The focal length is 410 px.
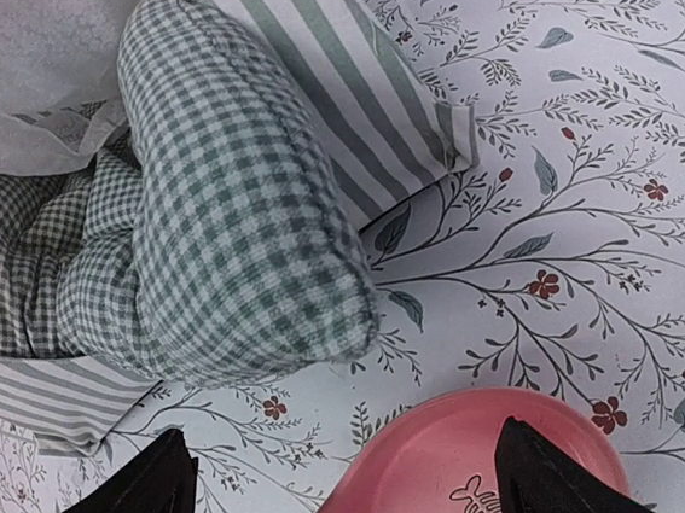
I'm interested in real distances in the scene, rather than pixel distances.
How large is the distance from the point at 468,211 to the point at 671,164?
0.435 feet

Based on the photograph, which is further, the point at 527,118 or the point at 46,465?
the point at 46,465

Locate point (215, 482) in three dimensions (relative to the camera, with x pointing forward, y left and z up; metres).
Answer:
(0.220, 0.078, -0.140)

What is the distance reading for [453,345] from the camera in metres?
0.203

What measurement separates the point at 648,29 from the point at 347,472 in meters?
0.349

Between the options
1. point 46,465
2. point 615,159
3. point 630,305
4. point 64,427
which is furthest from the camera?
point 46,465

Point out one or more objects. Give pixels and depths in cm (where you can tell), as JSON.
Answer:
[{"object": "cushion", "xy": [231, 220]}, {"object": "pink bowl", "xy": [471, 473], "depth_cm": 16.8}]

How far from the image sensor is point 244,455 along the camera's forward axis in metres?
0.220

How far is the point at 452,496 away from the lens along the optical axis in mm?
168

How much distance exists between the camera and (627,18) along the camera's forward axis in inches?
8.82

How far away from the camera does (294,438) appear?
0.703ft

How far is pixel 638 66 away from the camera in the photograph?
0.210 metres

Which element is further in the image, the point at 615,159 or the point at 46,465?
the point at 46,465

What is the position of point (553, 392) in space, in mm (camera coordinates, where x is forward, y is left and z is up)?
(176, -103, -67)

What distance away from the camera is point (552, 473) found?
6.9cm

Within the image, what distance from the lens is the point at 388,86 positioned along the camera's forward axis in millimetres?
167

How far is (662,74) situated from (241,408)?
0.353 meters

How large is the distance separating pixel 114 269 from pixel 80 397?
114 mm
